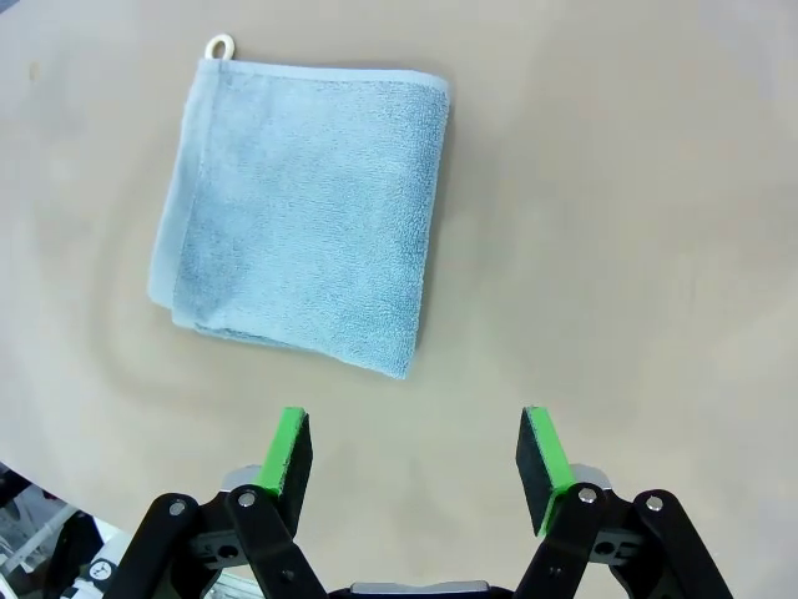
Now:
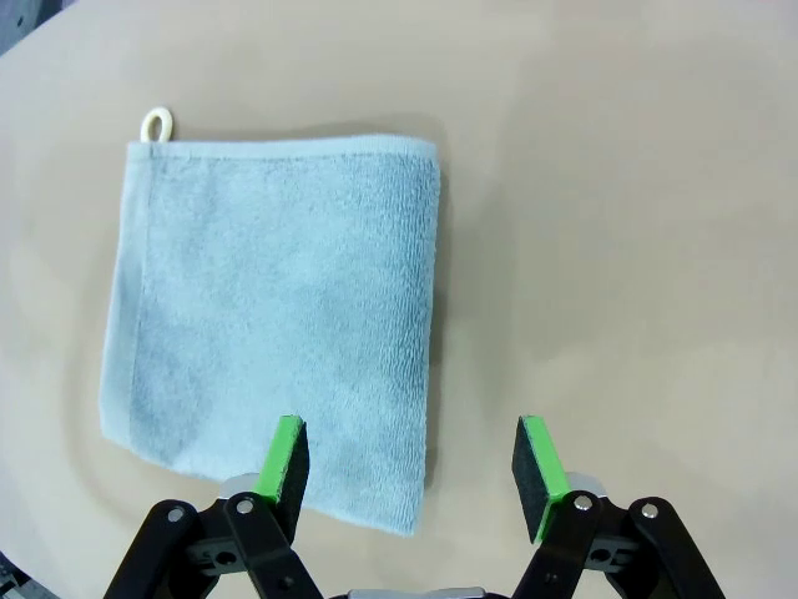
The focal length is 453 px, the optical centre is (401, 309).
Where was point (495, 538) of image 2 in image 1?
[469, 398]
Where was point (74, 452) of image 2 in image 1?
[96, 332]
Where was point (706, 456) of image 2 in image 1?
[642, 345]
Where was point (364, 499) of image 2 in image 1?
[370, 345]
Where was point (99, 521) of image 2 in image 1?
[110, 400]
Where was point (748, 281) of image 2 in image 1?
[679, 208]
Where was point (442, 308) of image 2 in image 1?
[441, 202]
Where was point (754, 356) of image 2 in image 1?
[683, 268]
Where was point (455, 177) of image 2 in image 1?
[460, 107]
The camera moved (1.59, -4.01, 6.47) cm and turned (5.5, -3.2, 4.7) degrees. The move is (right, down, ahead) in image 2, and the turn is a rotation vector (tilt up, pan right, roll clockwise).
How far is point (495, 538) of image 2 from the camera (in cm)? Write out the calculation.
In image 1: (469, 398)
Lens distortion: too large to triangulate
Depth ~ 21.5 cm
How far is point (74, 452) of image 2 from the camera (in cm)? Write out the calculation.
In image 1: (96, 332)
Lens distortion: too large to triangulate
Depth ~ 28.4 cm
